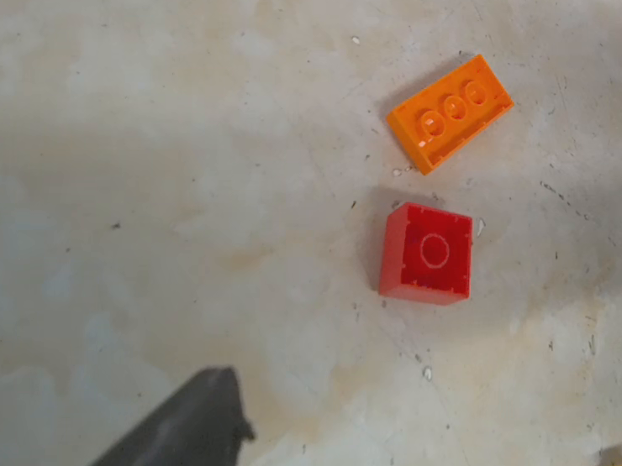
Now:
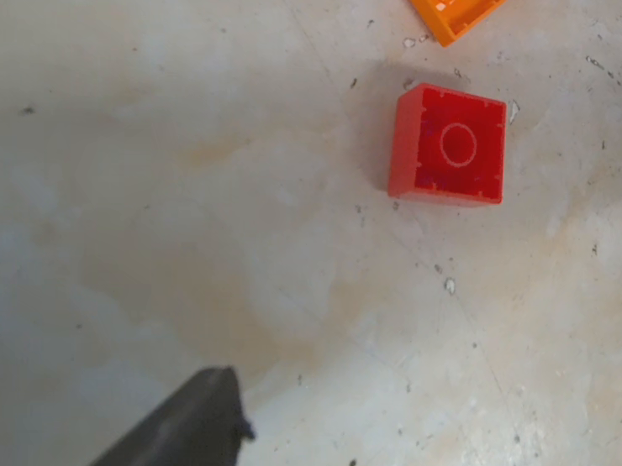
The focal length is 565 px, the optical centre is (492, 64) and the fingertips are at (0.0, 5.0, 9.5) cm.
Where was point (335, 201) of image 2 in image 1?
[337, 299]
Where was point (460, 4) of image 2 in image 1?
[436, 141]
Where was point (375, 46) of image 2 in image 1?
[370, 175]
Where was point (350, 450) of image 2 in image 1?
out of view
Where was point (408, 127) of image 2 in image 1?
[395, 237]
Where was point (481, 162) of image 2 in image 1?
[452, 265]
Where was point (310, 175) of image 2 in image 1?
[318, 277]
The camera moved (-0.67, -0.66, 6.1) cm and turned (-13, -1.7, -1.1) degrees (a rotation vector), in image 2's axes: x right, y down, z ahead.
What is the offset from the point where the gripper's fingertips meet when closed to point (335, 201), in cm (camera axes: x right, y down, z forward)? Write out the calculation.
In image 1: (337, 299)
Lens distortion: small, but non-square pixels can throw off triangulation
Depth by eye ≈ 17.3 cm
Right of the camera ≈ -4.8 cm
Down from the camera ≈ 3.9 cm
Offset = (right, down, depth) - fingertips = (-4.8, 3.9, 17.3) - (0.0, 5.0, 9.5) = (-4.8, -1.1, 7.8) cm
Would the fingertips close on that exact spot? no
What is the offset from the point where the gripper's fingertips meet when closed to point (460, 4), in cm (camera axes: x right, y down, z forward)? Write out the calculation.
In image 1: (436, 141)
Lens distortion: small
Corrected for the turn = (436, 141) rotated by (13, 1.7, 1.1) degrees = (453, 11)
Parallax in x = 453 - 460 = -7 px, too small to triangulate
Depth by eye ≈ 20.3 cm
Right of the camera ≈ -1.2 cm
Down from the camera ≈ -2.0 cm
Offset = (right, down, depth) - fingertips = (-1.2, -2.0, 20.3) - (0.0, 5.0, 9.5) = (-1.2, -7.0, 10.8) cm
Would the fingertips close on that exact spot? no
